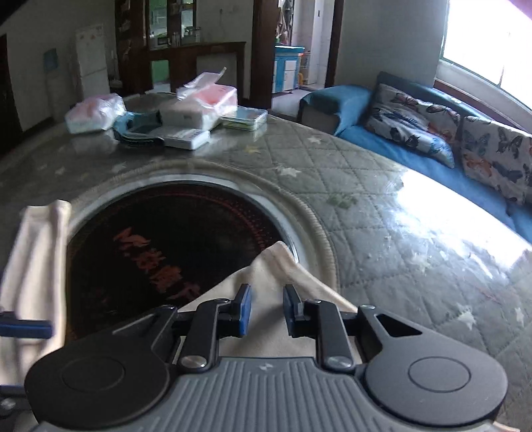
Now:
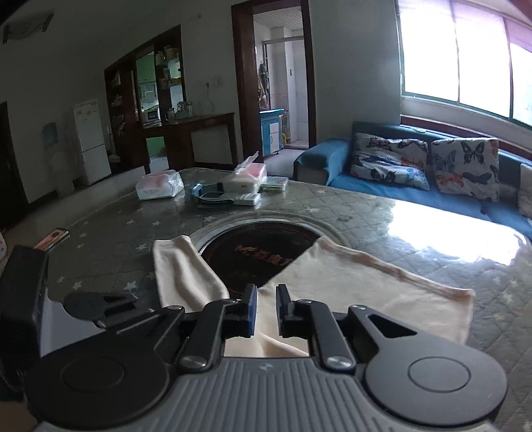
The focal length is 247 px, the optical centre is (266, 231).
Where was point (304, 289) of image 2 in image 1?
hidden
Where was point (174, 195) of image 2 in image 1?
[106, 128]
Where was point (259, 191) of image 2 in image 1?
[216, 127]
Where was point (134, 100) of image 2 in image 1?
[143, 25]
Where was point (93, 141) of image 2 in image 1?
[94, 65]
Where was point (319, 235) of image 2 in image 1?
[280, 231]
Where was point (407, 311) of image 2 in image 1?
out of view
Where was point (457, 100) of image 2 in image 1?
[498, 84]
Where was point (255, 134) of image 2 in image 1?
[266, 67]
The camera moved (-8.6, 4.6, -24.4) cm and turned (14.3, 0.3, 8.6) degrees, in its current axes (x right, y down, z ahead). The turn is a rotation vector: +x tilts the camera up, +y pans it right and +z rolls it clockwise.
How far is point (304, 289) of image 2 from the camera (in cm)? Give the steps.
Match in image 1: hidden, so can't triangulate
Estimated depth ~ 33.8 cm
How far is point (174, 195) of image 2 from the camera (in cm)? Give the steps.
Match in image 1: (106, 128)
Lens distortion: too large to triangulate
Estimated depth ~ 67.7 cm
